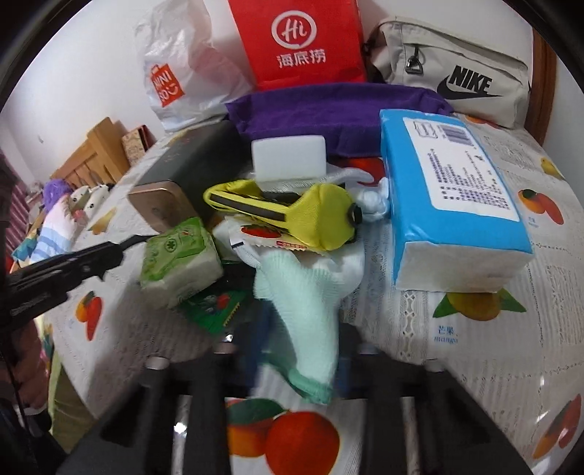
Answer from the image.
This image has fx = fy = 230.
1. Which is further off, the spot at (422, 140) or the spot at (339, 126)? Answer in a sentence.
Of the two, the spot at (422, 140) and the spot at (339, 126), the farther is the spot at (339, 126).
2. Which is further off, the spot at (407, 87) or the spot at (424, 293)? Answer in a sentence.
Of the two, the spot at (407, 87) and the spot at (424, 293), the farther is the spot at (407, 87).
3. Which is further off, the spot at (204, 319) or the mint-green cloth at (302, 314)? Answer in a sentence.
Of the two, the spot at (204, 319) and the mint-green cloth at (302, 314), the farther is the spot at (204, 319).
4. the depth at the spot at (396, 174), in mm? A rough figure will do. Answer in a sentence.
Relative to the camera, the spot at (396, 174) sits at a depth of 120 millimeters.
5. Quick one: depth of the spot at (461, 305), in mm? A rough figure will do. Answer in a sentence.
Looking through the camera, the spot at (461, 305) is about 117 millimeters away.
